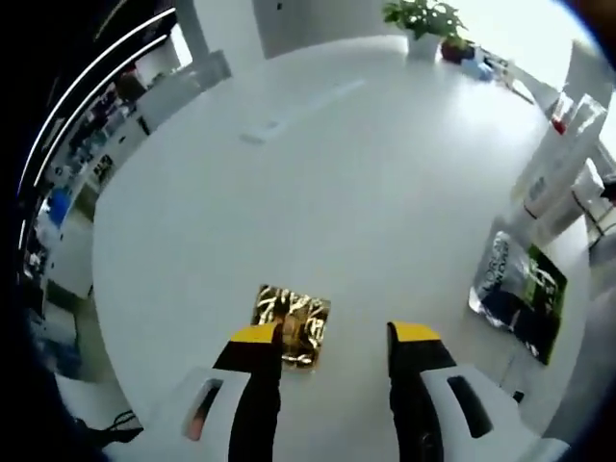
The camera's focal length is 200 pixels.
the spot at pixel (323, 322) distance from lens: 15 centimetres.
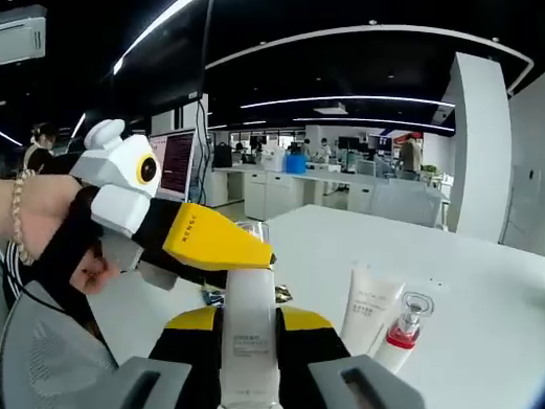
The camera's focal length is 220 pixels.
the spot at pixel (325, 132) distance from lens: 514 centimetres.
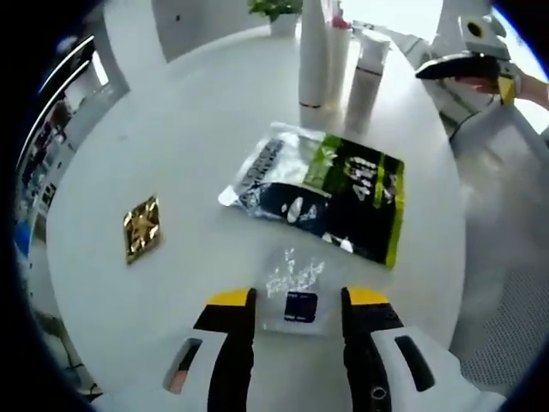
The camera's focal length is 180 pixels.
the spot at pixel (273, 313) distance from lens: 12 centimetres.
